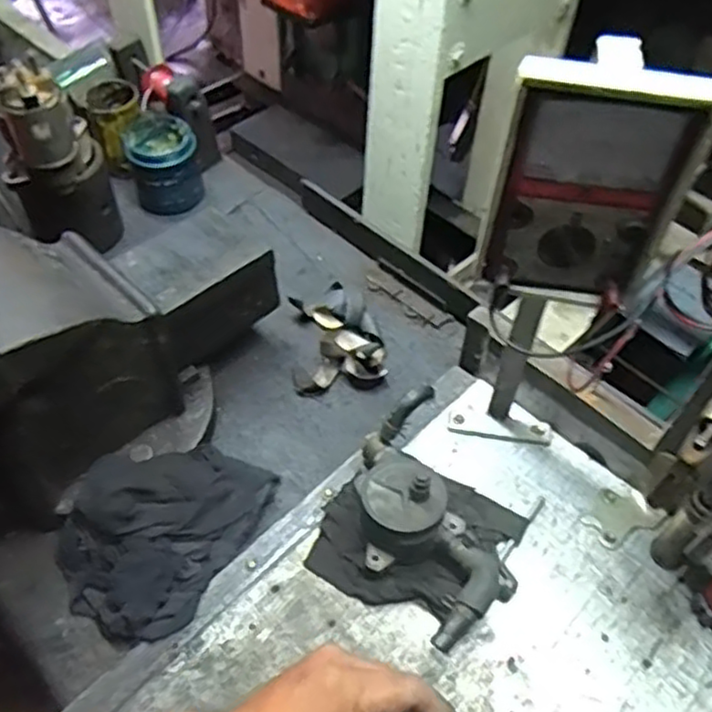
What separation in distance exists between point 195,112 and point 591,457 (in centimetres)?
69.6

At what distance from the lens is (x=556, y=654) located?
612 mm

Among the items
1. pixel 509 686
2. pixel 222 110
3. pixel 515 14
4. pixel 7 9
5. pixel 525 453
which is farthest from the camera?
pixel 222 110

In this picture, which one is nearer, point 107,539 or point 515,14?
point 107,539

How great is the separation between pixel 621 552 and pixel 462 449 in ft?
0.593

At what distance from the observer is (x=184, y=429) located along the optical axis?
28.98 inches

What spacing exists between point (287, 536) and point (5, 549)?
0.891 ft

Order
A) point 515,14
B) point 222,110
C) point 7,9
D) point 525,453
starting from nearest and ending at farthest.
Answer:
1. point 525,453
2. point 515,14
3. point 7,9
4. point 222,110

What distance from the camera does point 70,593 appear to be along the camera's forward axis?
2.128ft

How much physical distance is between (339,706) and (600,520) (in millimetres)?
406

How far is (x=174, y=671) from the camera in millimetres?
597

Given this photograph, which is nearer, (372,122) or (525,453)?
(525,453)

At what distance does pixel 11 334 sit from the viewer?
0.521m

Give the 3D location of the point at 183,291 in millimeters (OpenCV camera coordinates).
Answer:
(-174, -65, 709)

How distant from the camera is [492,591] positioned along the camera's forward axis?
596 mm

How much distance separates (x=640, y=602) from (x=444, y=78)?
0.642 metres

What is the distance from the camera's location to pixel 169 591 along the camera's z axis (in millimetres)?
632

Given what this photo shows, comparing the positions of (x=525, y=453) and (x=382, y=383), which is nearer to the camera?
(x=525, y=453)

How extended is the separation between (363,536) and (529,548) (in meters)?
0.159

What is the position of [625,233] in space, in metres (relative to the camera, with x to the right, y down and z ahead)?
(0.191, -0.087, 0.500)

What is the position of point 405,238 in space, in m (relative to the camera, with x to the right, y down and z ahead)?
(0.077, -0.182, 1.099)

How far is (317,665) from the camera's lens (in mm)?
391

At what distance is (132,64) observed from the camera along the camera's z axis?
107.6 cm
